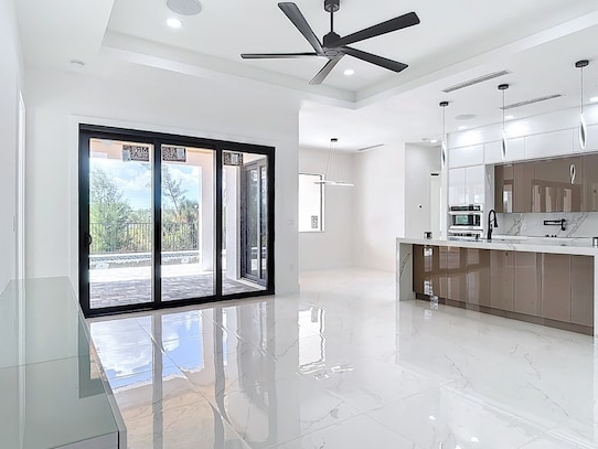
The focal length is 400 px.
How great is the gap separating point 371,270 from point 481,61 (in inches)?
240

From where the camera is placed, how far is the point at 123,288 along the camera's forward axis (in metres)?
5.38

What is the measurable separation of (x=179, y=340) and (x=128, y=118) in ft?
9.81

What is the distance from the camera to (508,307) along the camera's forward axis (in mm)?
4891

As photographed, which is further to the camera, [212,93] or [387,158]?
[387,158]

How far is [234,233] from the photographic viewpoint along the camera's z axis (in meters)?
6.36

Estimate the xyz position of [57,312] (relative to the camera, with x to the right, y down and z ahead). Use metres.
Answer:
(-1.31, 0.48, 2.20)

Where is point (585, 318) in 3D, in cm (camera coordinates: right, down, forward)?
(304, 99, 422)

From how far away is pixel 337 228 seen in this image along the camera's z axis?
1035 cm

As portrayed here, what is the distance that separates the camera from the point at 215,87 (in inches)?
206

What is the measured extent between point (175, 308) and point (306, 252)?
4602mm

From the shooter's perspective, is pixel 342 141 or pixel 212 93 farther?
pixel 342 141

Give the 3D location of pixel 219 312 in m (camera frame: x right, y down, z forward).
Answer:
(-1.06, 1.17, 5.34)

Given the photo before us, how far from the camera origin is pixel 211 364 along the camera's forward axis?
344cm

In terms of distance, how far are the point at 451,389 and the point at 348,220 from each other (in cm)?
781

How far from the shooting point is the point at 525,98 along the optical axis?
5634mm

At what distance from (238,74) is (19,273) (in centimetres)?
324

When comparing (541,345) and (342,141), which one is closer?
(541,345)

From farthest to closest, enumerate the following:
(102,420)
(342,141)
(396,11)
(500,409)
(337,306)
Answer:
(342,141) → (337,306) → (396,11) → (500,409) → (102,420)

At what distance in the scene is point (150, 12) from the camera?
374 cm

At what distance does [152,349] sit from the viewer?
152 inches

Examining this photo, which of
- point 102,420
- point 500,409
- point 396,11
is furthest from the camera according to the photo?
point 396,11

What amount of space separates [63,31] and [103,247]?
2.59m
